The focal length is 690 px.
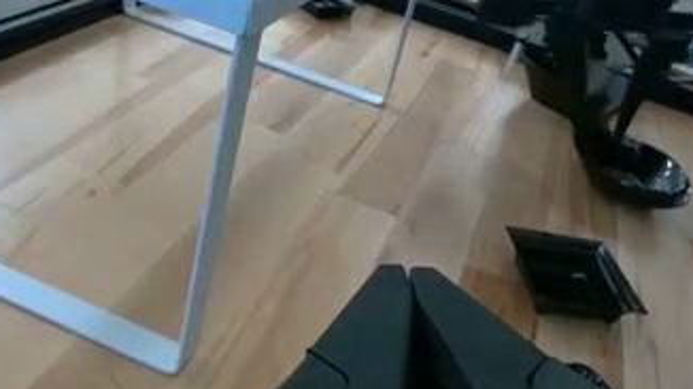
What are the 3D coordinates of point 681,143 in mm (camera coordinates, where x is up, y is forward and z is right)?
(46, 610, 300)

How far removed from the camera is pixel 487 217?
418mm

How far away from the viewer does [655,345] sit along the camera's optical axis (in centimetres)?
35.0

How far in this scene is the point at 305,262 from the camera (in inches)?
13.40

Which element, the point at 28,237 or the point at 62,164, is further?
the point at 62,164

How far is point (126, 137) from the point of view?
1.307 ft

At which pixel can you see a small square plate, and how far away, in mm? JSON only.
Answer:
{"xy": [575, 273], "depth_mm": 372}

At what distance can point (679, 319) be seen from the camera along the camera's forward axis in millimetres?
376

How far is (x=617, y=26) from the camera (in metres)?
0.42

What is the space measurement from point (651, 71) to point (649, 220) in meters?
0.10

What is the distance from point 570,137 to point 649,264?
167 millimetres

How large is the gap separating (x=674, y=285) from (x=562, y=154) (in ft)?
0.49

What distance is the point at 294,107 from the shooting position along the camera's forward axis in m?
0.48

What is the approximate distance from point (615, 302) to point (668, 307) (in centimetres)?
5.0

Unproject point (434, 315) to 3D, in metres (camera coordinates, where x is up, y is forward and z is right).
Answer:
(-0.015, 0.087, 0.011)

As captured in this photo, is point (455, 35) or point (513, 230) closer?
point (513, 230)

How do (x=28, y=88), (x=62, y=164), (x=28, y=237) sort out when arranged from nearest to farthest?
(x=28, y=237), (x=62, y=164), (x=28, y=88)

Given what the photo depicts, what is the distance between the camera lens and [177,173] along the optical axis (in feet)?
1.24
